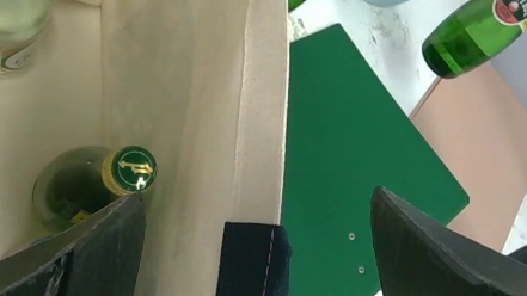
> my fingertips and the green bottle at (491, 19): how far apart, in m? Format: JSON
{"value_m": 0.437}
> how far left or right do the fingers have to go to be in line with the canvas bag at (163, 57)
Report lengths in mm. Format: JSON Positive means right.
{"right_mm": -73}
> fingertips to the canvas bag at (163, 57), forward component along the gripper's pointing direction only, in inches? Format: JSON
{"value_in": 7.8}
